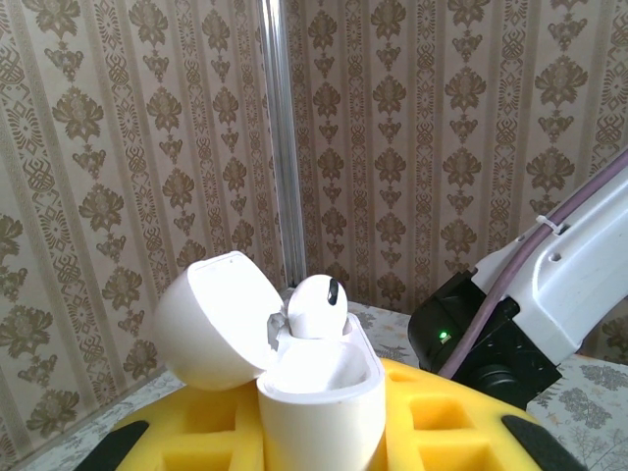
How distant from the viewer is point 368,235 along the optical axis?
33.55 inches

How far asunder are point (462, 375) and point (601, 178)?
0.144m

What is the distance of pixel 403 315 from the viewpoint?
0.778m

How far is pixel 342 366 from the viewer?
0.067m

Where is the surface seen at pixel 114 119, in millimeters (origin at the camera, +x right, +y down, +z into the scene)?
(-310, -178, 578)

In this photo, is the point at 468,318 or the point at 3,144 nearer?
the point at 468,318

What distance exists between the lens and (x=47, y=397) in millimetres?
542

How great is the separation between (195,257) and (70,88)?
34.3 cm

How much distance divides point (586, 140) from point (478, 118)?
166 millimetres

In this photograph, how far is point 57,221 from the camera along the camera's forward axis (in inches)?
20.81

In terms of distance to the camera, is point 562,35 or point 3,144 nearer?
point 3,144

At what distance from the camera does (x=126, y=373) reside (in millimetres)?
641

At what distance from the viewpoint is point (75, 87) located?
0.529 m

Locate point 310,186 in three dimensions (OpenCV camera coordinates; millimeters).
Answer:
(-16, -115, 899)

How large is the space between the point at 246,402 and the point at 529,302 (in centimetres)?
19.6

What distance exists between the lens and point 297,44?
807mm

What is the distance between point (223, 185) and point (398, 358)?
0.469 meters

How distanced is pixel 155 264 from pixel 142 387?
20.4 cm

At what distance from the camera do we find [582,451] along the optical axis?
45.5 cm

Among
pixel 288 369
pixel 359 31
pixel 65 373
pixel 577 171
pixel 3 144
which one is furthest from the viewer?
pixel 359 31

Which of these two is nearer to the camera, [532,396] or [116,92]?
[532,396]

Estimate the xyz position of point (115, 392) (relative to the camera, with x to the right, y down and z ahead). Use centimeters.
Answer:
(-33.5, 25.8, 62.7)

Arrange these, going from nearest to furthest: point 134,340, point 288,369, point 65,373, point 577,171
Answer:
1. point 288,369
2. point 65,373
3. point 577,171
4. point 134,340
